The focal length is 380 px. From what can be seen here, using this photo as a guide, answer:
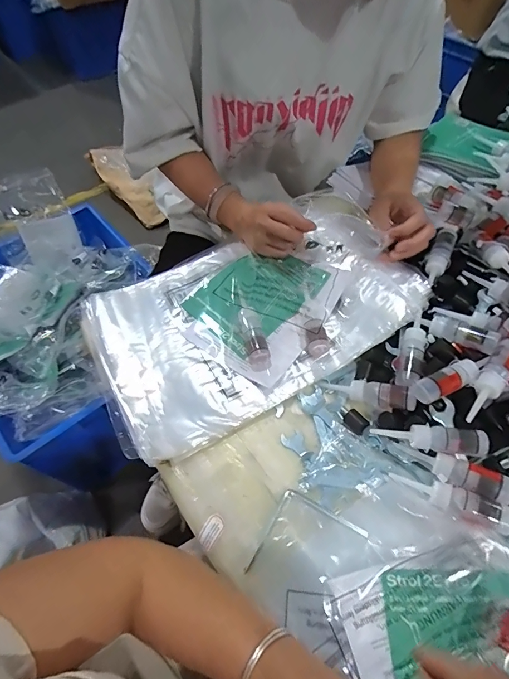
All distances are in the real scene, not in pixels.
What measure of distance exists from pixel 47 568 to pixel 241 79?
23.87 inches

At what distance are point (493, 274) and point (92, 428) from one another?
0.789 m

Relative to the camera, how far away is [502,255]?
18.76 inches

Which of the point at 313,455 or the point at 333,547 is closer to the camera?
the point at 333,547

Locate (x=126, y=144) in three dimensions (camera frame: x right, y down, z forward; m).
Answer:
(-0.192, -0.292, 0.568)

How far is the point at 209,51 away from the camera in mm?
491

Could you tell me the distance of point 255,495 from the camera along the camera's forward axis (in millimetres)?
401

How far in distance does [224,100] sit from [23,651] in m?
0.626

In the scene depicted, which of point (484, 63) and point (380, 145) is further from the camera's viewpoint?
point (484, 63)

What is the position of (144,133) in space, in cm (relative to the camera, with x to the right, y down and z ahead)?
(-15.9, -29.7, 54.6)

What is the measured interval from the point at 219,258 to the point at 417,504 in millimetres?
396

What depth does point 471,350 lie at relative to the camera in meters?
0.434

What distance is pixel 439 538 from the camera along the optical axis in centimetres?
36.5

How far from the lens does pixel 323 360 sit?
45.5 centimetres

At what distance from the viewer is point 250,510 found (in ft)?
1.289

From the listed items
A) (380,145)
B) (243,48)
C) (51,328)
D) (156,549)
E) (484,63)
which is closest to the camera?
(156,549)

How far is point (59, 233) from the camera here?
3.531 feet

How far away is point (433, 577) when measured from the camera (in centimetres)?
34.6

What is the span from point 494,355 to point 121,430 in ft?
1.371

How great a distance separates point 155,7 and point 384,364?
50.8cm

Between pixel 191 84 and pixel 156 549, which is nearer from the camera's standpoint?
pixel 156 549

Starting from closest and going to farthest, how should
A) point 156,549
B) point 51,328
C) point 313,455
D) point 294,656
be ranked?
point 294,656 → point 156,549 → point 313,455 → point 51,328

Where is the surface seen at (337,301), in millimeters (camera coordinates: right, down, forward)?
(109, -50, 497)
